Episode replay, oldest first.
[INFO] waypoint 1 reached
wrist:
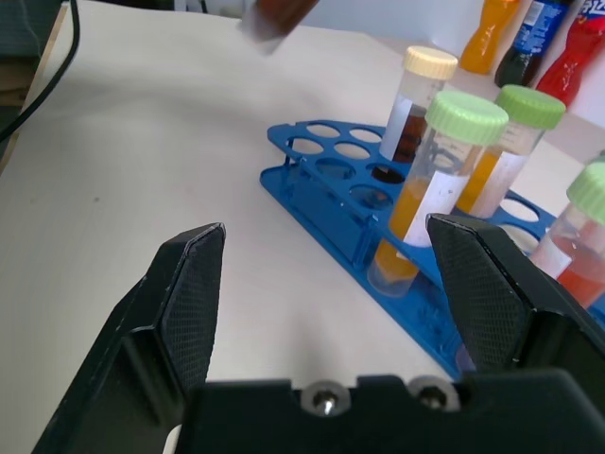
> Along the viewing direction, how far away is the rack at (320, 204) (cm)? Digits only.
24.5
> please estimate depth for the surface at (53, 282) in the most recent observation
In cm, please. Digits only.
19.4
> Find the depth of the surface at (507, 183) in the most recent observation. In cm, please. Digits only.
22.6
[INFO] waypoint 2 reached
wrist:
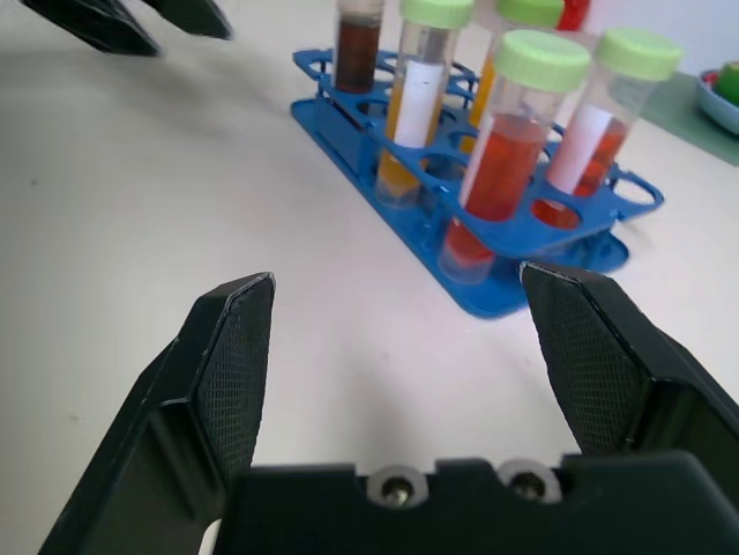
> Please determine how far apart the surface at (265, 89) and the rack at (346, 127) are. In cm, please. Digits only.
12.5
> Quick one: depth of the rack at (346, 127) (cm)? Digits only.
29.7
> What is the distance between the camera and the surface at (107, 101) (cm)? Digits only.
32.9
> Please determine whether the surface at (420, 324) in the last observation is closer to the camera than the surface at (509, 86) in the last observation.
no
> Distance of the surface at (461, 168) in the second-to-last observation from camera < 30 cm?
yes
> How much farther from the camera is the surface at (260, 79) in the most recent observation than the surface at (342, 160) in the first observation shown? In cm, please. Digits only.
12.9
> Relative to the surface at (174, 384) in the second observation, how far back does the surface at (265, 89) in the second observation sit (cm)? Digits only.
31.8
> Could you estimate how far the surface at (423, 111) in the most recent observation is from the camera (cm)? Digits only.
24.1
